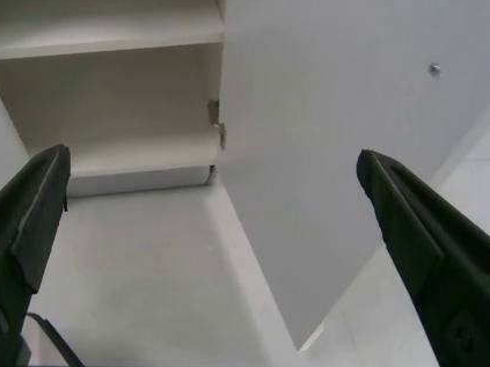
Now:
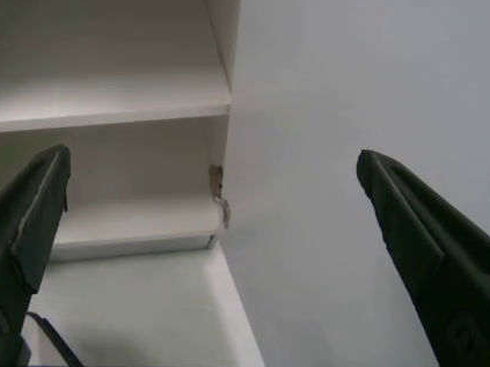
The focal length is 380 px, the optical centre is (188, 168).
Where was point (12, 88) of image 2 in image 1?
[43, 24]
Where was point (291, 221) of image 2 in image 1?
[269, 101]
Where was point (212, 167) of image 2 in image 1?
[210, 101]
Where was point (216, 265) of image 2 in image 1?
[217, 198]
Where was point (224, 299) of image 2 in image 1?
[222, 223]
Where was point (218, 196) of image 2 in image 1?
[215, 122]
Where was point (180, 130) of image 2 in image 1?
[181, 82]
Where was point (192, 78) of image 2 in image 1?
[191, 15]
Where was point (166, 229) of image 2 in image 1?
[170, 160]
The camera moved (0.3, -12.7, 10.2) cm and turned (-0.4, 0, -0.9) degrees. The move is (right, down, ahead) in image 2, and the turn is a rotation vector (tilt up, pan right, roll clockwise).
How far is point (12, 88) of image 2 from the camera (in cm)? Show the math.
Match in image 1: (43, 24)
Lens distortion: small
Corrected for the turn = (43, 24) rotated by (0.4, 0, 0.9) degrees = (45, 19)
Shift in y = 19 − 88 = -69 px
Pixels from centre = 19 − 168 = -149 px
Depth = (focal length × move down − pixels from centre × move ahead) ÷ shift = (380 × (-12.7) − (-149) × 10.2) ÷ (-69) = (-4826 − (-1519.8)) ÷ (-69) = -3306.2 ÷ (-69) = 47.9 cm
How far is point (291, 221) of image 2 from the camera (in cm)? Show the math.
Match in image 1: (269, 101)
Lens distortion: small
Corrected for the turn = (269, 101) rotated by (0.4, 0, 0.9) degrees = (270, 100)
Shift in y = 100 − 221 = -121 px
Pixels from centre = 100 − 168 = -68 px
Depth = (focal length × move down − pixels from centre × move ahead) ÷ shift = (380 × (-12.7) − (-68) × 10.2) ÷ (-121) = (-4826 − (-693.6)) ÷ (-121) = -4132.4 ÷ (-121) = 34.2 cm
